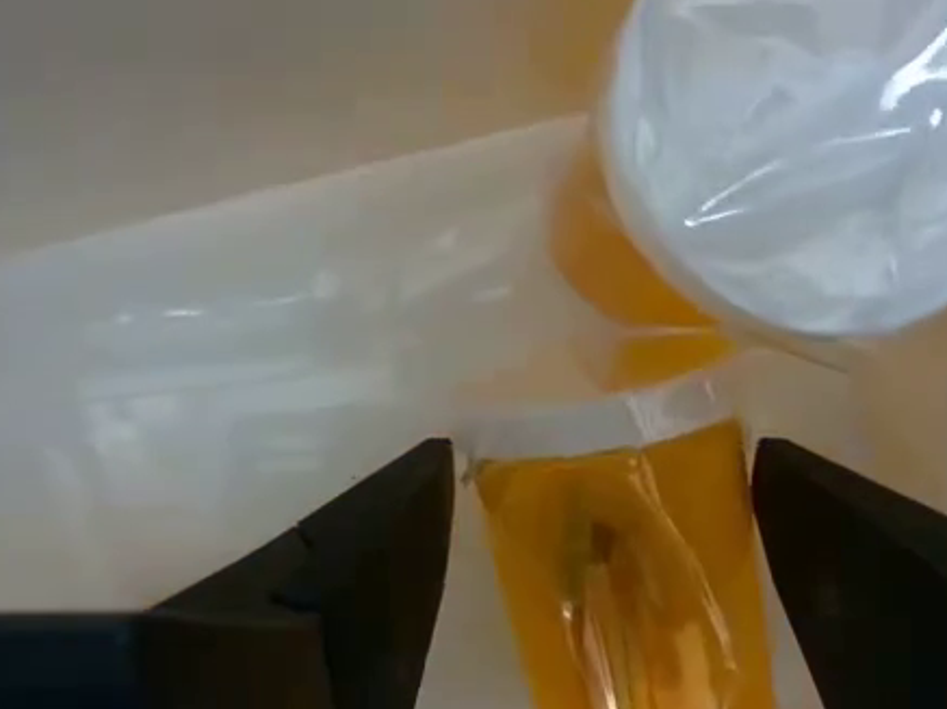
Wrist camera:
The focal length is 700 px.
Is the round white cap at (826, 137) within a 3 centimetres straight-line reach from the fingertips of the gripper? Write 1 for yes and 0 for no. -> 0
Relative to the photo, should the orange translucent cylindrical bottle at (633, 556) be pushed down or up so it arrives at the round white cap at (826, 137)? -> up
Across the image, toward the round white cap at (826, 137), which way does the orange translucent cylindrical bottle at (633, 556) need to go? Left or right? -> right
